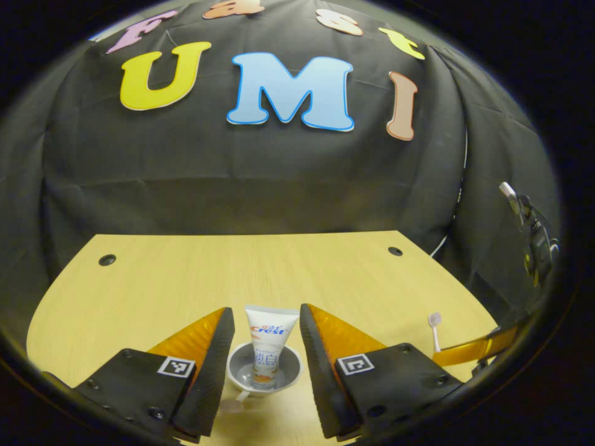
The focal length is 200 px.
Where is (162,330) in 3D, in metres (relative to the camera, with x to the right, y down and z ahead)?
(-0.236, 0.228, 0.243)

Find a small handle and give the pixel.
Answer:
[240, 396]

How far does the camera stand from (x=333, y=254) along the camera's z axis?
0.596 metres

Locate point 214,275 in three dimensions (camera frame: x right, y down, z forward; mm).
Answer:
(-196, 147, 427)

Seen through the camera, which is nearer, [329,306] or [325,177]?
[329,306]

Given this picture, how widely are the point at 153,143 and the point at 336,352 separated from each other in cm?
66.1

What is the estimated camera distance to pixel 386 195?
728mm

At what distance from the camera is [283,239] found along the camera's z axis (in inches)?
25.35

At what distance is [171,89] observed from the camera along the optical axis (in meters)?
0.355

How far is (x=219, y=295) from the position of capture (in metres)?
0.375

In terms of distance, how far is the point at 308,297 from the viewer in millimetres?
421

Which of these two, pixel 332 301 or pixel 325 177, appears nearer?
pixel 332 301

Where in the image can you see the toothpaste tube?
[268,341]

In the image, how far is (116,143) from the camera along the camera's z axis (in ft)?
1.210

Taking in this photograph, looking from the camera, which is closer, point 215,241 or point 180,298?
point 180,298

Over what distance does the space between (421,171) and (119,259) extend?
116.5cm

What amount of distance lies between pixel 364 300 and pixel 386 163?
543mm

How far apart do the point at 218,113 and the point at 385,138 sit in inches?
22.46

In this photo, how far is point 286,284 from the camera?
44.7 centimetres
